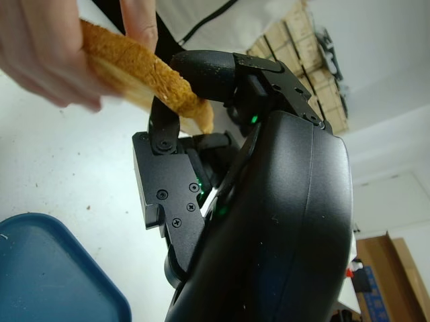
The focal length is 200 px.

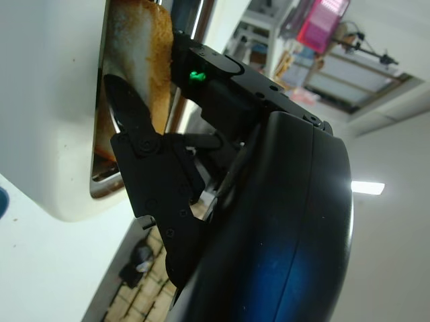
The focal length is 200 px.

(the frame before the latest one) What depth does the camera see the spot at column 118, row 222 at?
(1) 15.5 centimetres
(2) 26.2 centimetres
(2) 26.2 centimetres

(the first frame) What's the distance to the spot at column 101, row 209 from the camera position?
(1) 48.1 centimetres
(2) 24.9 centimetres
(2) 24.9 centimetres

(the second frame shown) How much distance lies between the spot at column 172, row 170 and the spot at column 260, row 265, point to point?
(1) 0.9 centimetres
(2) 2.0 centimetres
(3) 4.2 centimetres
(3) 4.2 centimetres

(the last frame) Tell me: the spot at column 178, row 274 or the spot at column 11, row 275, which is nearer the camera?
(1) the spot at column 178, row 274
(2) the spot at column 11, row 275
(1) the spot at column 178, row 274

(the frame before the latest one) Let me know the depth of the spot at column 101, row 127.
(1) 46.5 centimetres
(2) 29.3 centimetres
(2) 29.3 centimetres

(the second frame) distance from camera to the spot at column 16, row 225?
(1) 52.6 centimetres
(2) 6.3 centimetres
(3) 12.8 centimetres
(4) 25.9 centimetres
(4) 25.9 centimetres

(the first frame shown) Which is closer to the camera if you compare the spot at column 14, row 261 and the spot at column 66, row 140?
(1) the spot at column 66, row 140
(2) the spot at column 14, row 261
(2) the spot at column 14, row 261

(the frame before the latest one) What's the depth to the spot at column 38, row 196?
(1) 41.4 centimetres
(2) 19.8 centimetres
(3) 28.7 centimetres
(2) 19.8 centimetres

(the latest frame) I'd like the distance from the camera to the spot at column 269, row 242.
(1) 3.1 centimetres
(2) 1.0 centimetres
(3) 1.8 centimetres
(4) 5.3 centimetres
(4) 5.3 centimetres

